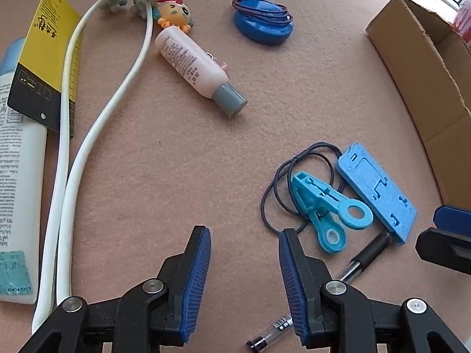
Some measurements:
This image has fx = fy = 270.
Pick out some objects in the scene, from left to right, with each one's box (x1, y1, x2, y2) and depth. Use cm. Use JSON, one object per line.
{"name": "white lotion tube", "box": [154, 26, 247, 118], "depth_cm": 15.3}
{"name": "teal plastic clip", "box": [291, 171, 373, 253], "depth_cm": 14.5}

